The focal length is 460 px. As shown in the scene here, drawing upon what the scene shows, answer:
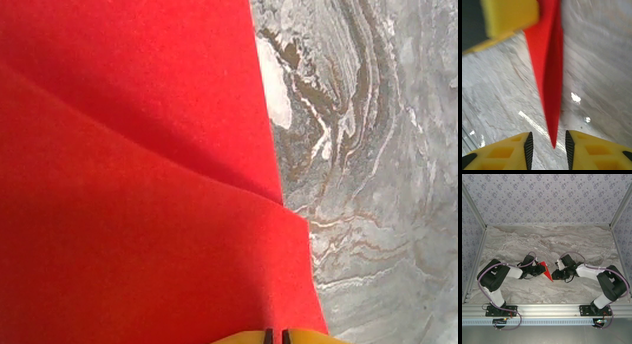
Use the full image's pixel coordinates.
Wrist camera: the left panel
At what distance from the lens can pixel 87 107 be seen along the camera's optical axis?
0.066 m

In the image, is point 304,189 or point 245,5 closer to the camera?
point 245,5

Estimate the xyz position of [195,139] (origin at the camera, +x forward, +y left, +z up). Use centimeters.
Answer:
(7.9, 0.6, 0.5)

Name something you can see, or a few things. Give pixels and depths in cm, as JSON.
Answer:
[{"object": "red layers", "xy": [65, 133], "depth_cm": 6.2}]

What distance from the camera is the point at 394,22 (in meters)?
0.126

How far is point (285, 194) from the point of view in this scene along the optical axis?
0.330 ft

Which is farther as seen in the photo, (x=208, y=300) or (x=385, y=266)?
(x=385, y=266)

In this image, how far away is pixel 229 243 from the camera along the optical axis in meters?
0.085

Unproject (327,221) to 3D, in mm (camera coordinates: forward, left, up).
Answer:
(116, -25, -13)

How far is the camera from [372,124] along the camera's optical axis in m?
0.125

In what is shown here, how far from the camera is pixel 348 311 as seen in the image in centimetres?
13.2

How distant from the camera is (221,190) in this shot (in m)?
0.083

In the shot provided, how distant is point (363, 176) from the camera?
4.98 inches

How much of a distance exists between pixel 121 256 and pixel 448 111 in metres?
0.144

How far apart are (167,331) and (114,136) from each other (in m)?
0.035

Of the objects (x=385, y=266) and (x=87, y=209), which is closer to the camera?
(x=87, y=209)

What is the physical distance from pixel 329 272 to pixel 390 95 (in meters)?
0.054
